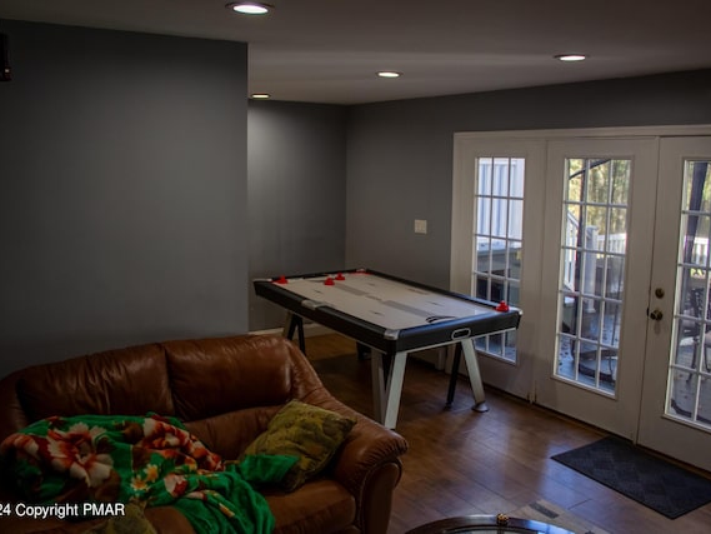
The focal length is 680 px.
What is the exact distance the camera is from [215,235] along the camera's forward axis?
3.31 m

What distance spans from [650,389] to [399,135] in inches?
115

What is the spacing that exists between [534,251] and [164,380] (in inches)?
109

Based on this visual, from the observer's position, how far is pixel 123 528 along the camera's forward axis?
215cm

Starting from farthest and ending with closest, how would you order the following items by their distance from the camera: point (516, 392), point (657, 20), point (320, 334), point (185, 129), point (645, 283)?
point (320, 334) > point (516, 392) > point (645, 283) > point (185, 129) > point (657, 20)

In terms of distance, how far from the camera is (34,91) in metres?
2.81

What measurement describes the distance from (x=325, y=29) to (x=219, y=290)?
4.61 ft

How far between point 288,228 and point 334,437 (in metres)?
3.71

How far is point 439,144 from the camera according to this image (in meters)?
5.39

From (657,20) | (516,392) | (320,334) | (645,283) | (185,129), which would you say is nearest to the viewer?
(657,20)

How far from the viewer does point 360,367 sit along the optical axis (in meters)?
5.60

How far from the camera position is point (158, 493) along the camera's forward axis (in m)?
2.47

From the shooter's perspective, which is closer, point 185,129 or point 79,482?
point 79,482

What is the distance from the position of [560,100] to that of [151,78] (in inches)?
104

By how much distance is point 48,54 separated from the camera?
2.81 m

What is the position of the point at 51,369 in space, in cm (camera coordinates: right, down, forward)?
(-124, 42, 279)

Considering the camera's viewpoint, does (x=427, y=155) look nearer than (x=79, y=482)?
No

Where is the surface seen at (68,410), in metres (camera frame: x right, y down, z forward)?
(-1.14, 0.57, 2.72)

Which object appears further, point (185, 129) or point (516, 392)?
point (516, 392)

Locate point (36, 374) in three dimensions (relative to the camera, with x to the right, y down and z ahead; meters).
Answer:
(-1.28, 0.43, 2.75)

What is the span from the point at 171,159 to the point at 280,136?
3.06 meters

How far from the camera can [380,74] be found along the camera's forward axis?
3981 millimetres

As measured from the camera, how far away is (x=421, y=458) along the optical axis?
3938 millimetres
